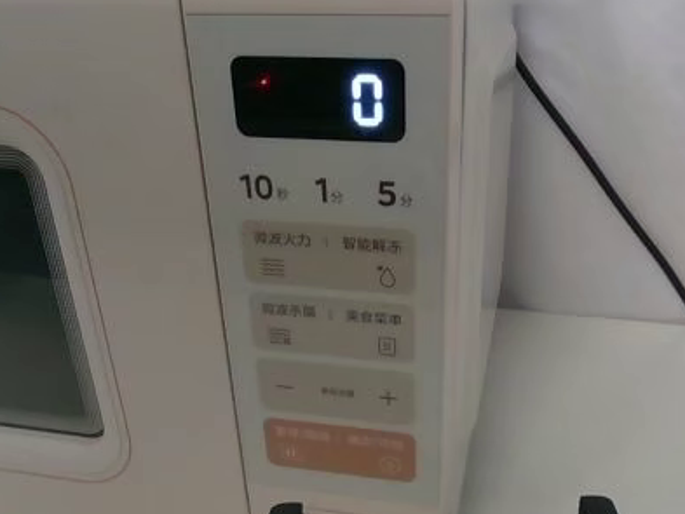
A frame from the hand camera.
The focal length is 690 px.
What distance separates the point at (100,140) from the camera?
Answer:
The depth is 233 mm.
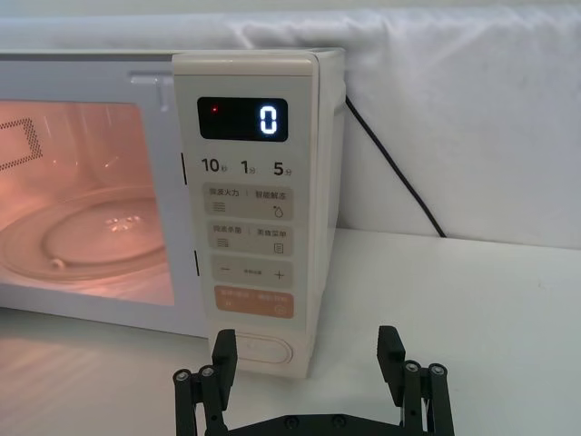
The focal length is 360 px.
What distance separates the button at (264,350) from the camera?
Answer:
The depth is 280 mm.
